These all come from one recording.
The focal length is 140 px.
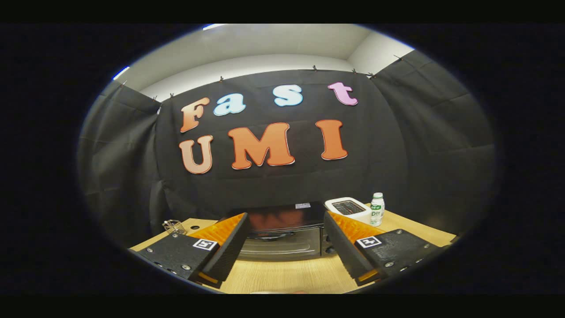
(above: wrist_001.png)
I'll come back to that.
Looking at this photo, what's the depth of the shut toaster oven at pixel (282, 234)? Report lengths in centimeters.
37
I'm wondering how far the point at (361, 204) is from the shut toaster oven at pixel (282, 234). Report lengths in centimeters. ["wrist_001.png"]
38
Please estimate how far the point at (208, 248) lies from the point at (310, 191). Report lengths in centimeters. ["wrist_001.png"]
84
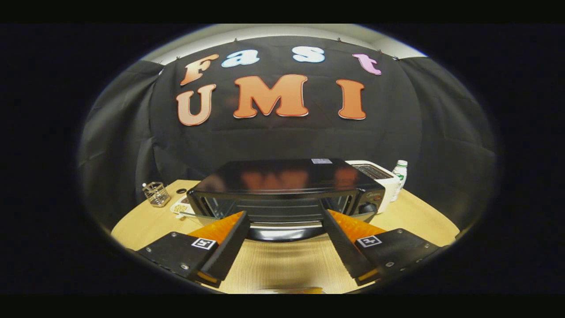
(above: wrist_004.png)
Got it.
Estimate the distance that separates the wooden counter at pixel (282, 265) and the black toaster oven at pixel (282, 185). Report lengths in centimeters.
21
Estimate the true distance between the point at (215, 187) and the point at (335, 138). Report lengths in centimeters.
69
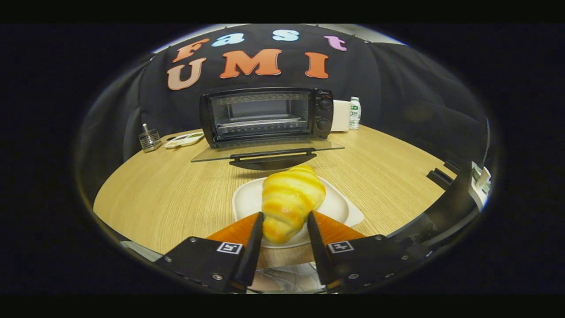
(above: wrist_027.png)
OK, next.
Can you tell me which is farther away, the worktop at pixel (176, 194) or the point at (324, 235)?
worktop at pixel (176, 194)
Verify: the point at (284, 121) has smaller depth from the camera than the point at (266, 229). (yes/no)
No.
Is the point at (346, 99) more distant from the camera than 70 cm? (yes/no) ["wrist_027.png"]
Yes.
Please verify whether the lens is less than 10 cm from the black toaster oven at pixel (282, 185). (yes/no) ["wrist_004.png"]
No.
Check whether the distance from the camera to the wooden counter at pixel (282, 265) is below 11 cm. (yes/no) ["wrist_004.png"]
No.
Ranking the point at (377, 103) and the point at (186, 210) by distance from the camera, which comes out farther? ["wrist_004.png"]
point at (377, 103)
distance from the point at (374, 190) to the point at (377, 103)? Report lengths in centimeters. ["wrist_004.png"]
79
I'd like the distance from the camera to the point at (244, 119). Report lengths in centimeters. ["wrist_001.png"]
90
